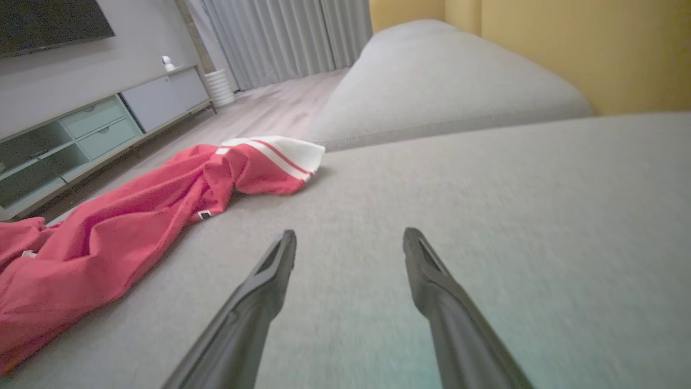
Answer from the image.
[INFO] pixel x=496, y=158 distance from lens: 25.5 cm
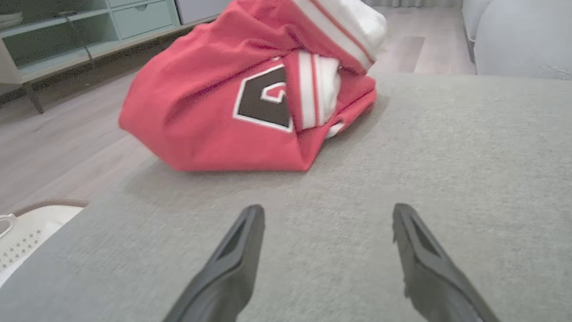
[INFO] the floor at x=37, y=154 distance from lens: 119.3 cm
